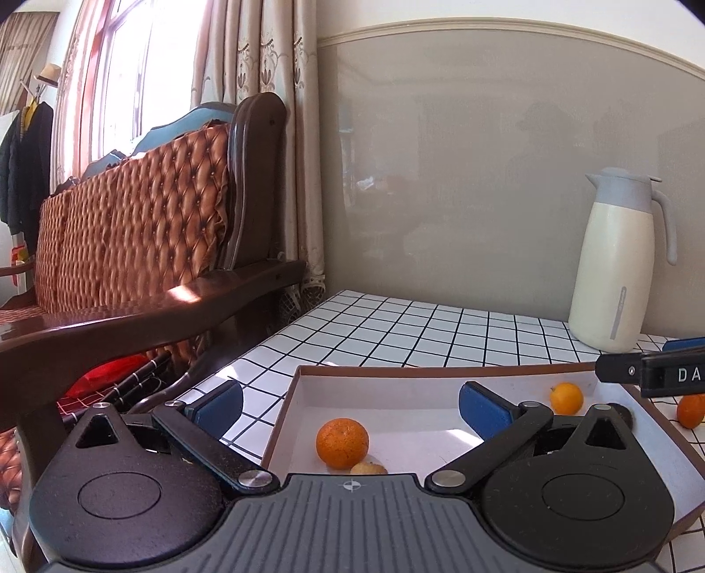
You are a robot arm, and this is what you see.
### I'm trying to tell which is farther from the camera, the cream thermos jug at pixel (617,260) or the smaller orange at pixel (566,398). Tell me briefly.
the cream thermos jug

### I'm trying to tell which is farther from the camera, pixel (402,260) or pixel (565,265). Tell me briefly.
pixel (402,260)

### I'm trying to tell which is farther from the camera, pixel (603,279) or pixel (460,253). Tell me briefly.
pixel (460,253)

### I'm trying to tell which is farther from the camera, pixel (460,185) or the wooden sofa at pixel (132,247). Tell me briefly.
the wooden sofa at pixel (132,247)

